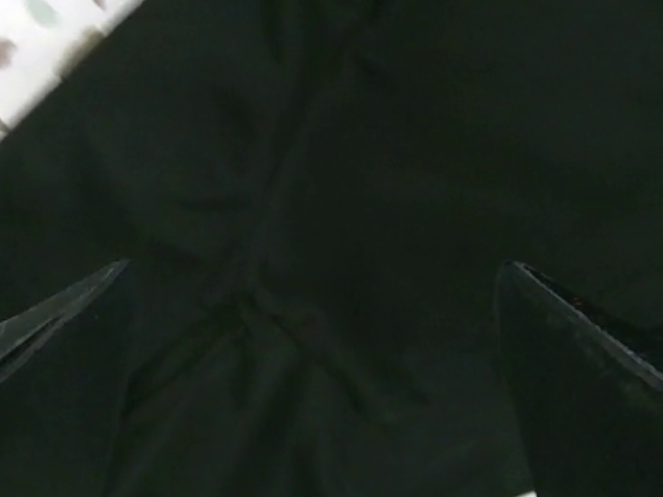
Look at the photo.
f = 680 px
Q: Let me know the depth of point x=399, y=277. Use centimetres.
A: 23.7 cm.
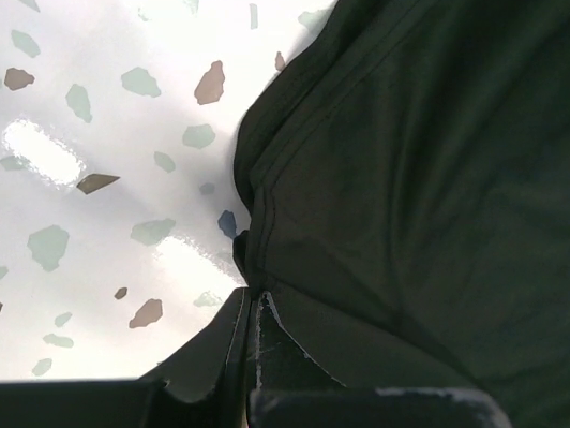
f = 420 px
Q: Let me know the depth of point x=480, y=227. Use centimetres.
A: 25.7 cm.
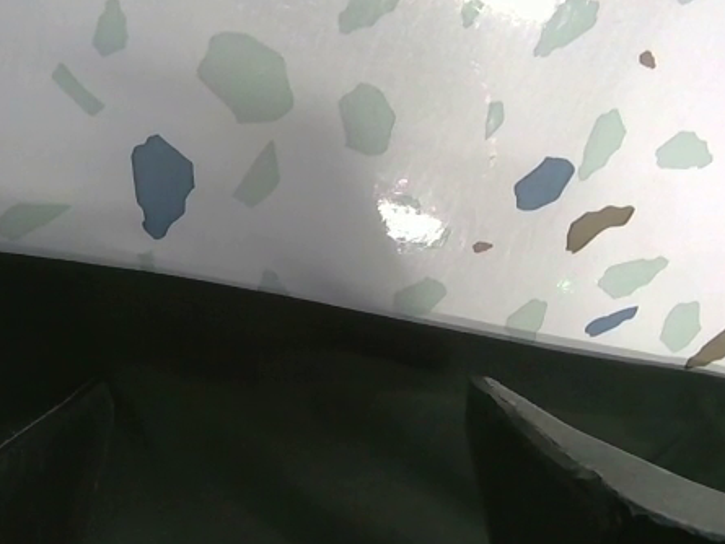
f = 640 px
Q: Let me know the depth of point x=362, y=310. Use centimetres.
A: 15.7 cm.
